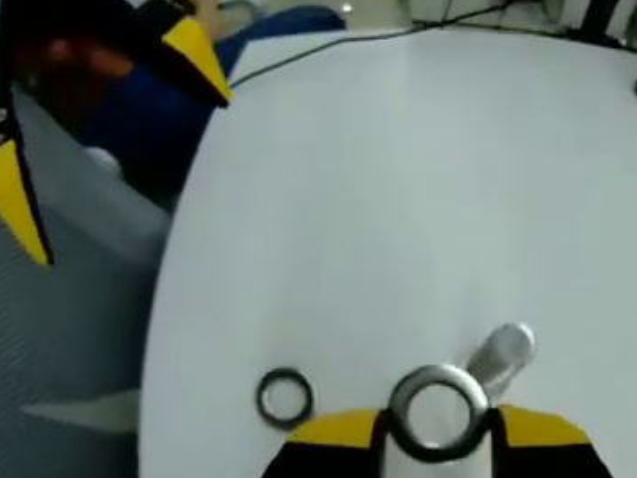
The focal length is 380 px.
> What is the direct line distance between the surface at (396,49) and the surface at (103,232)? A rough figure will do.
Around 31 centimeters.
> Depth of the tall standing bolt at (502,347) from the viewer? A rough figure will do.
Roughly 13 centimeters from the viewpoint.
> In terms of distance to the camera, which is greater: the surface at (103,232) or the surface at (153,88)?
I'd go with the surface at (153,88).
> Say which is more distant from the camera: the surface at (596,263) or the surface at (346,123).
The more distant is the surface at (346,123).
> Can you measure the surface at (337,182) to the tall standing bolt at (502,347)? A rough figure will do.
My estimate is 17 centimeters.
